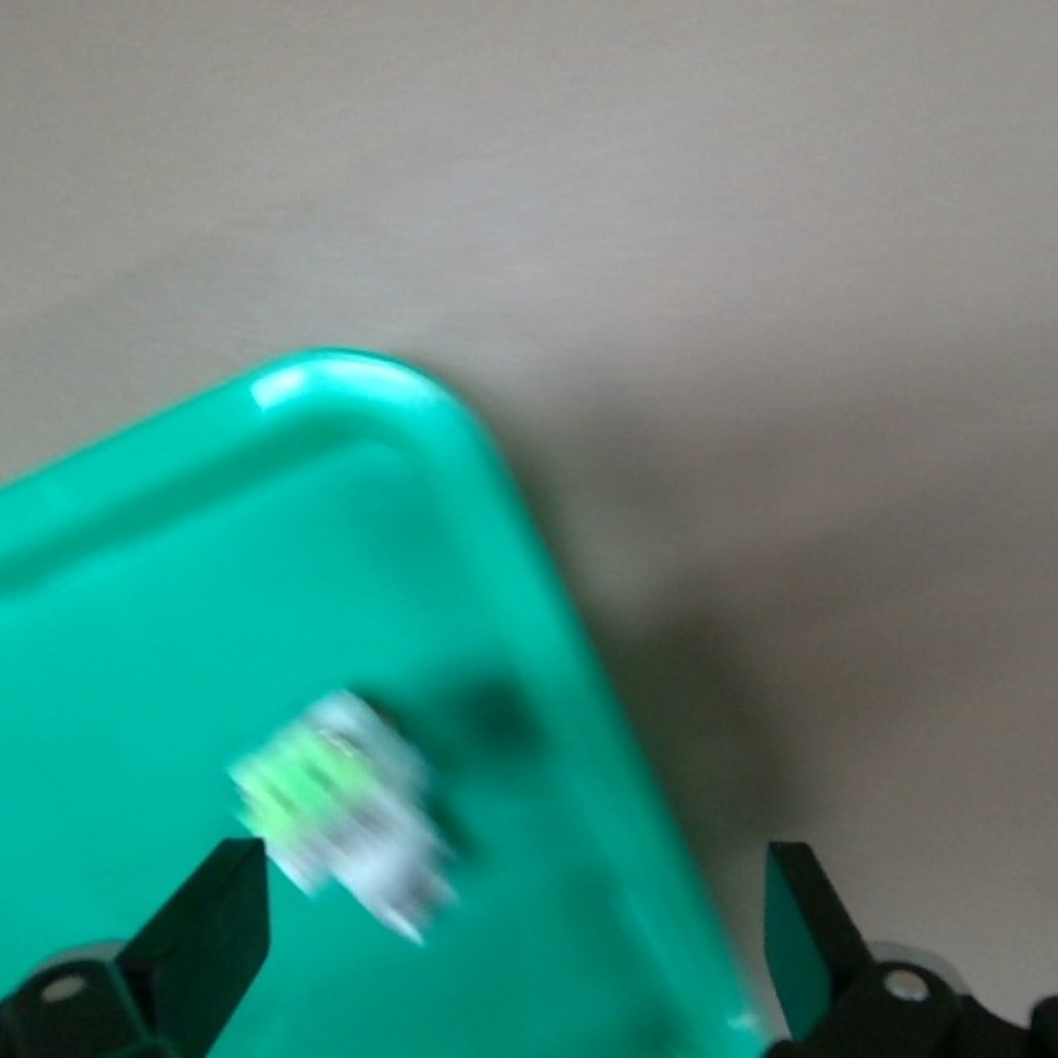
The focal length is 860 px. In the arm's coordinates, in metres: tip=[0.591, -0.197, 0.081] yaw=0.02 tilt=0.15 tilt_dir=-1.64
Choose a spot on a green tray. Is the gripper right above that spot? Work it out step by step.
Green tray: at (60, 726)
Spot straight below the gripper: (536, 719)
Gap right in the image ≈ -0.142 m
Gap up in the image ≈ -0.010 m
Image right, in the arm's axes = (cos(yaw), sin(yaw)) = (cos(0.02), sin(0.02)) = (1.000, 0.020)
Image up, in the arm's axes = (-sin(yaw), cos(yaw)) = (-0.020, 1.000)
Move = gap right × image right + gap up × image up = -0.142 × (1.000, 0.020) + (-0.010) × (-0.020, 1.000) = (-0.142, -0.013) m
Goal = tip + move = (0.591, -0.197) + (-0.142, -0.013) = (0.449, -0.210) m
Length of the move = √((-0.142)² + (-0.013)²) = 0.143 m
Lined up (within 0.02 m)? 0.143 ≥ 0.02, so no
